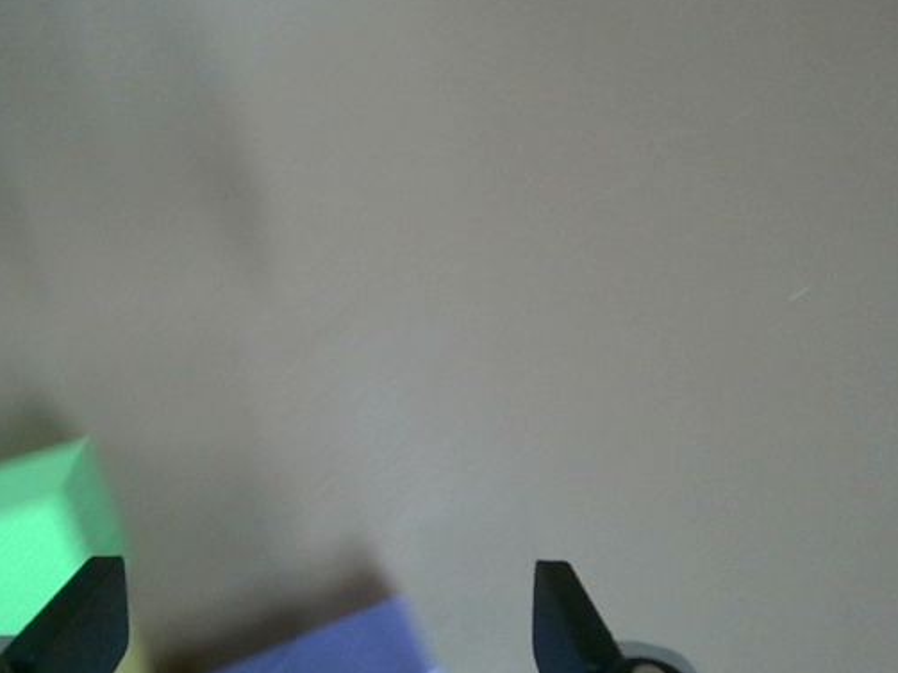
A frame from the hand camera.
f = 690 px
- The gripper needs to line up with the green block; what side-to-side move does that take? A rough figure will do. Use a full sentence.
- The sideways correction needed to align the end effector with the green block is 116 millimeters left.
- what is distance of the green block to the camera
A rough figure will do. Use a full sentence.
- Measured from the camera, the green block is 237 millimeters away.
